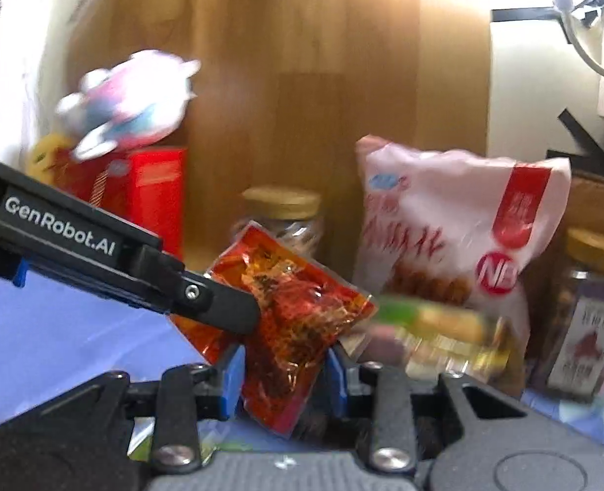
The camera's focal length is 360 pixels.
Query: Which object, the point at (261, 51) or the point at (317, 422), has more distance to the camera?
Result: the point at (261, 51)
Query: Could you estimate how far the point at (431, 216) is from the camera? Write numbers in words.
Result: thirty-five centimetres
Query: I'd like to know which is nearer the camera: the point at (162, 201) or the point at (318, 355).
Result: the point at (318, 355)
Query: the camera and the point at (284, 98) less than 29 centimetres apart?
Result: nope
